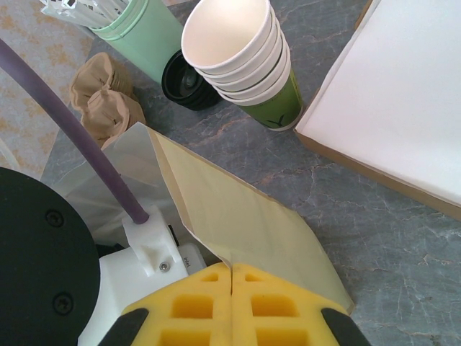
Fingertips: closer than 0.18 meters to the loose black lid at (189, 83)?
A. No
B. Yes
A. No
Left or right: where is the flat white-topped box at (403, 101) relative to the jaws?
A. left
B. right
B. right
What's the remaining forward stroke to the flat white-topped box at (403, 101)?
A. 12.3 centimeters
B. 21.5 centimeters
B. 21.5 centimeters
